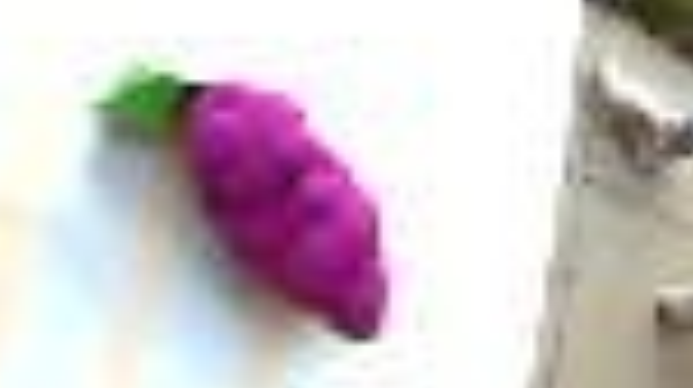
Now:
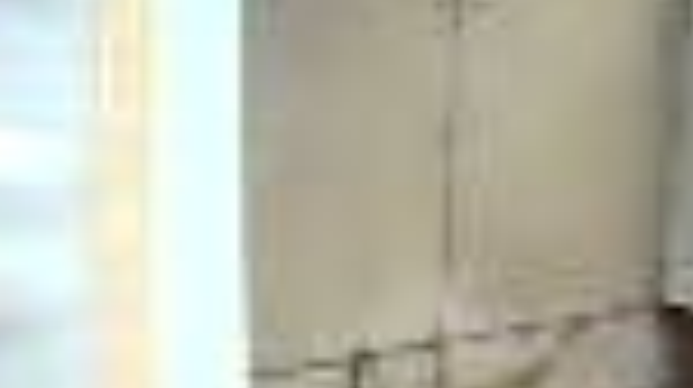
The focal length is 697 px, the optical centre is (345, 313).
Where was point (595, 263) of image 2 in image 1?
out of view
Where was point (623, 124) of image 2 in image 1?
out of view
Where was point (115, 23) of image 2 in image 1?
[494, 301]
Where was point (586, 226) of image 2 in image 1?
out of view
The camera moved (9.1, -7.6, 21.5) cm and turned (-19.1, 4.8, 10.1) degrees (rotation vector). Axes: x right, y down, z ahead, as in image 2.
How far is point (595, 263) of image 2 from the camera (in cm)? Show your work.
In image 1: out of view, so can't triangulate
Estimated depth ≈ 140.3 cm
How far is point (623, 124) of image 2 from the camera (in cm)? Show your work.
In image 1: out of view, so can't triangulate
Estimated depth ≈ 135.9 cm
